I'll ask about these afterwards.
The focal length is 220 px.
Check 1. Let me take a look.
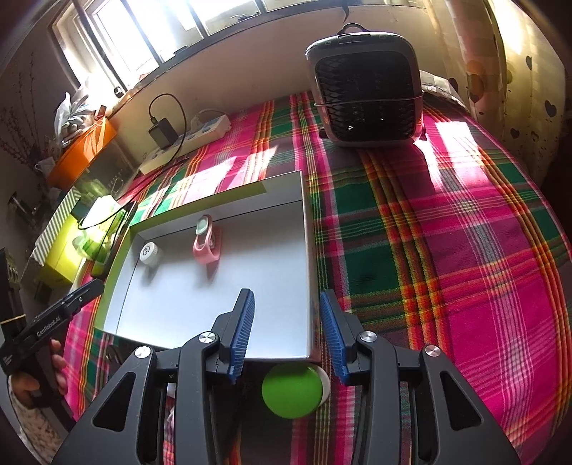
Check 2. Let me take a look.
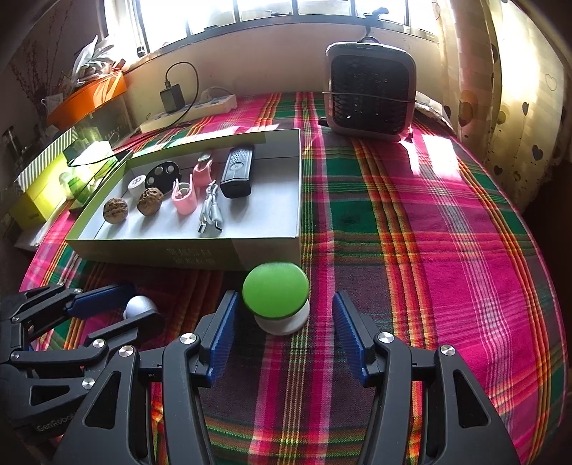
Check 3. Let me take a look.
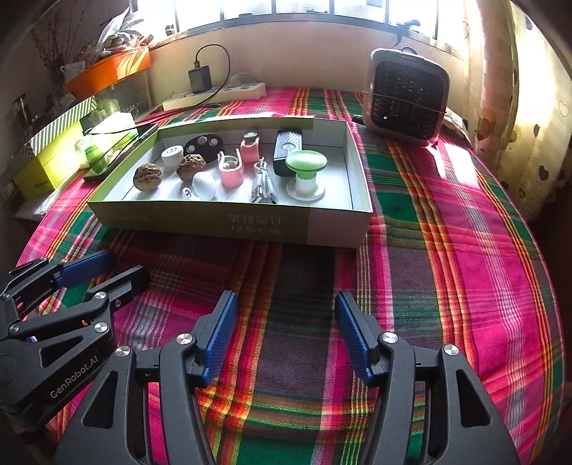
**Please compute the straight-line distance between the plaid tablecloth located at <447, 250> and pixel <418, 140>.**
18.5 centimetres

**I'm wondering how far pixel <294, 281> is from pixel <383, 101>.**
25.8 centimetres

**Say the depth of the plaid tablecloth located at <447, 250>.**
14.4 centimetres

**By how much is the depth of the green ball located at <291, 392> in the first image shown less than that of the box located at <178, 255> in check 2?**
4.3 centimetres

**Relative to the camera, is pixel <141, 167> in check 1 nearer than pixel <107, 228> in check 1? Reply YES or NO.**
NO

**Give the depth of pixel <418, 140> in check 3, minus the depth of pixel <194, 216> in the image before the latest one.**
5.4 centimetres

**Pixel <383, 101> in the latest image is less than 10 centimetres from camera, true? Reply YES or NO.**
NO

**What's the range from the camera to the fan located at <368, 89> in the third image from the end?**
16.4 centimetres

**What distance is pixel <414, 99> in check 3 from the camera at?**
20.3 centimetres

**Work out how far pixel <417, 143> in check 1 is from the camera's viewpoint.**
21.0 centimetres

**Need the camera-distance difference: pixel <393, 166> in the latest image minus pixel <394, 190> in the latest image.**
3.0 centimetres

